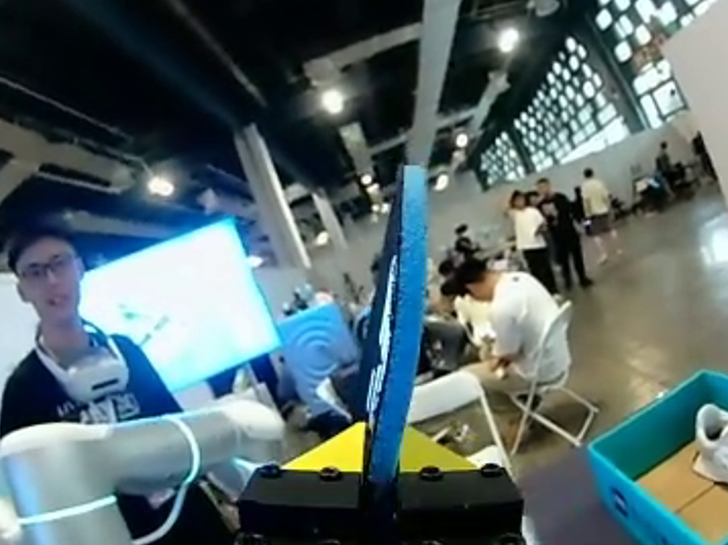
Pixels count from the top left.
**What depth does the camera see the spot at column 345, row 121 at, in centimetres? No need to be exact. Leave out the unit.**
754

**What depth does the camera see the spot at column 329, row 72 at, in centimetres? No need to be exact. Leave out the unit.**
612

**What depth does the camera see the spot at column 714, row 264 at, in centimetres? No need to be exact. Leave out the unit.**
329

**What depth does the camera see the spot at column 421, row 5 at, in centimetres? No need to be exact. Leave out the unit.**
535

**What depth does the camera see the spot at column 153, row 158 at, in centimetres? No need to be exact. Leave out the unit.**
628

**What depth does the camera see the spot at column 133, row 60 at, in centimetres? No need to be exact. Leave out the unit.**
432

